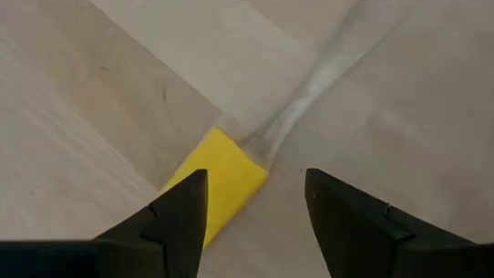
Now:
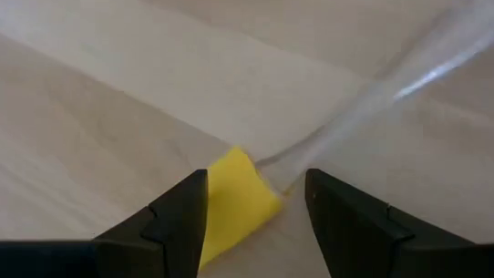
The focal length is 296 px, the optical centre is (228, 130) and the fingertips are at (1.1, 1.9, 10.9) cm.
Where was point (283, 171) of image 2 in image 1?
[265, 147]
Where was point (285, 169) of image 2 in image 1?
[267, 144]
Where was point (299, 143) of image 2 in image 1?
[273, 117]
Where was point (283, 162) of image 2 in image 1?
[264, 138]
